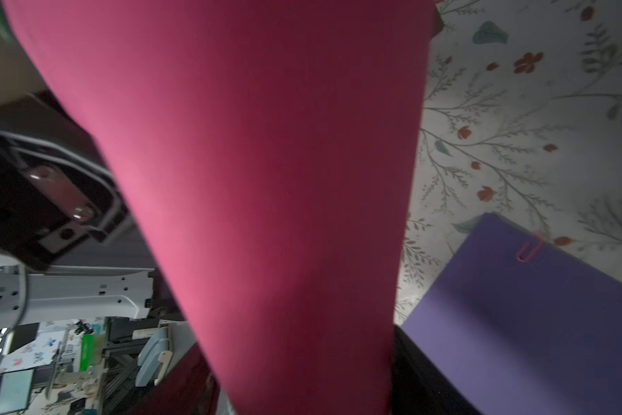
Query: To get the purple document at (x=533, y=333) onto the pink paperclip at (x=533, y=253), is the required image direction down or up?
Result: up
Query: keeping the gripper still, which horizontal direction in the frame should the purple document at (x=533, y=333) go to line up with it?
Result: left
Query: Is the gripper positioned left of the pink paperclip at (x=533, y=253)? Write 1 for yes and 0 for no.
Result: 1
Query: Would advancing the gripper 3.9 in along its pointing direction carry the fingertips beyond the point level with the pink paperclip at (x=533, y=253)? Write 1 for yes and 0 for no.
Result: 1
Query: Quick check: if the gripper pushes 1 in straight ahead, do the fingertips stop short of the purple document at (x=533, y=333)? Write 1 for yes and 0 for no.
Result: 1
